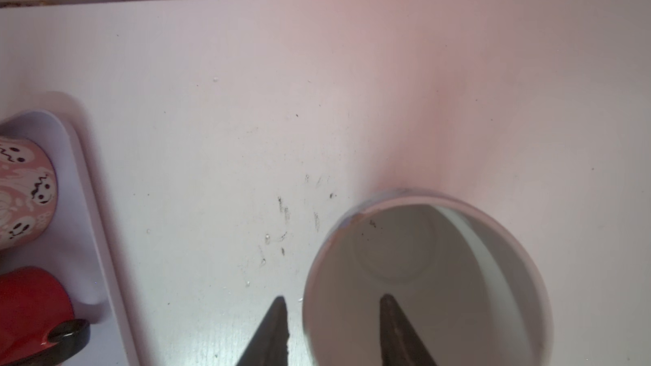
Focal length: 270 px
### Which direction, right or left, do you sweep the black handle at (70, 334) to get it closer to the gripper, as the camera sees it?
right

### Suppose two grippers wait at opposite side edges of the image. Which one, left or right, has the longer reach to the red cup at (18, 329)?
right

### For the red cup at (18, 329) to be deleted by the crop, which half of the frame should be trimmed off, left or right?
left

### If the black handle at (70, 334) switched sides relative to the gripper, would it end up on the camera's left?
no

